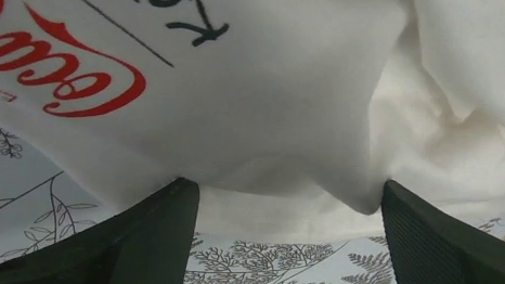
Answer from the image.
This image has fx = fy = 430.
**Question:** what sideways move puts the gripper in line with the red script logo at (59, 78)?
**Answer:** left 54 millimetres

